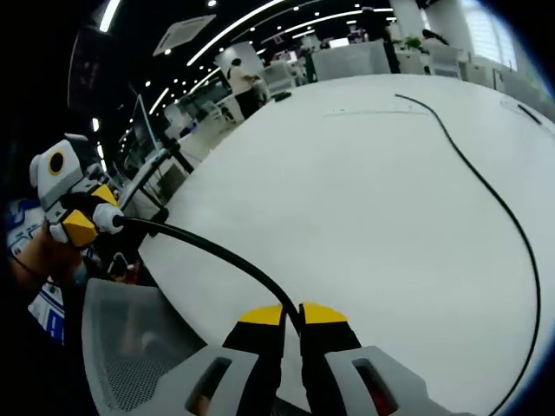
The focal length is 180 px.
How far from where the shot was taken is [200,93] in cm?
438.6

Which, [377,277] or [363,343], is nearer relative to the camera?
[363,343]

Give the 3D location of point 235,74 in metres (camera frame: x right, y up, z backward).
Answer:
(-0.948, 2.654, -2.621)

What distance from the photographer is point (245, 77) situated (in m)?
2.686

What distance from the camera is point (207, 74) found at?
4.377 meters

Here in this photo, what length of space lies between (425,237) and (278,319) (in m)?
0.180

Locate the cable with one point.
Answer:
[209,248]

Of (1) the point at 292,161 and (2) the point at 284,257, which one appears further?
(1) the point at 292,161

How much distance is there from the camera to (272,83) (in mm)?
2438

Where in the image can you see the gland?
[107,219]

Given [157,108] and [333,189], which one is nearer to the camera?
[333,189]

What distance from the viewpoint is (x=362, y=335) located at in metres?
0.133

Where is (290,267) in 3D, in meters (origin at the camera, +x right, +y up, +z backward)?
(0.005, -0.063, -0.216)

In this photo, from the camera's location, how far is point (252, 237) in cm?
27.6

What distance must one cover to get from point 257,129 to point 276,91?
101.20 inches

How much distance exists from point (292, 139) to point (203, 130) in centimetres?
524.5

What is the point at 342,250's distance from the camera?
20.1 cm

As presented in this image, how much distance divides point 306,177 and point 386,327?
0.259 m

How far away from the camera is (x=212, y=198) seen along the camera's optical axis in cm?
41.4
